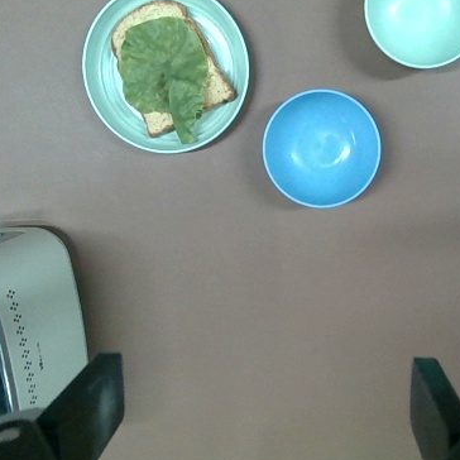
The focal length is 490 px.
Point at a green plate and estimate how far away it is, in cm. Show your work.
Pixel: (220, 29)
Endpoints: (104, 6), (227, 128)
Apparent size = sqrt((227 - 104)^2 + (128 - 6)^2) = 173 px
True size: about 20.3 cm
Depth = focal length * true size / apparent size = 490 * 20.3 / 173 = 57.5 cm
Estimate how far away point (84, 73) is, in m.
0.58
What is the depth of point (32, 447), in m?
0.10
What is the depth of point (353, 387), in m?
0.66
